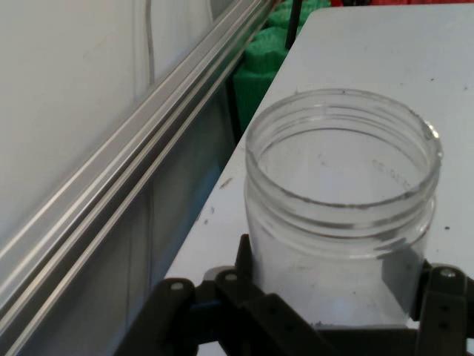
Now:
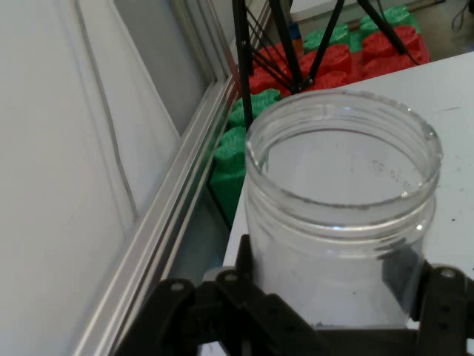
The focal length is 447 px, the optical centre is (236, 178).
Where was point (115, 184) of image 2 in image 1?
[139, 40]
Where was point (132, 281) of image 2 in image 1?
[138, 138]
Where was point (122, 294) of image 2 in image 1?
[124, 147]
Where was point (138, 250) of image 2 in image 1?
[149, 112]
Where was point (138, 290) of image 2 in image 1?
[142, 148]
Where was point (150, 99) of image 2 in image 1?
out of view
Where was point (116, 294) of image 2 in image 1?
[118, 145]
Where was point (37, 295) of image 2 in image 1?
[36, 117]
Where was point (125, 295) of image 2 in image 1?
[127, 148]
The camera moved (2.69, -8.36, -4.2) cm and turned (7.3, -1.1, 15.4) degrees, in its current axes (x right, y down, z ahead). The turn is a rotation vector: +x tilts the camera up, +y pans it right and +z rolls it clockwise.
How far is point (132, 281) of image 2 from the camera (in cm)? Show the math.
In image 1: (138, 138)
Lens distortion: small
Without the rotation = (138, 138) rotated by (-7.3, 1.1, -15.4) degrees = (147, 221)
Disparity in y = 221 − 281 = -60 px
Pixels from centre = 221 − 178 = 43 px
Depth = (focal length × move down − pixels from centre × move ahead) / disparity = (447 × (-8.36) − 43 × (-4.2)) / (-60) = (-3736.92 − (-180.6)) / (-60) = -3556.32 / (-60) = 59.3 cm
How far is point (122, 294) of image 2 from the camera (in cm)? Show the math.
In image 1: (124, 147)
Lens distortion: small
Without the rotation = (124, 147) rotated by (-7.3, 1.1, -15.4) degrees = (136, 233)
Disparity in y = 233 − 294 = -61 px
Pixels from centre = 233 − 178 = 55 px
Depth = (focal length × move down − pixels from centre × move ahead) / disparity = (447 × (-8.36) − 55 × (-4.2)) / (-61) = (-3736.92 − (-231)) / (-61) = -3505.92 / (-61) = 57.5 cm
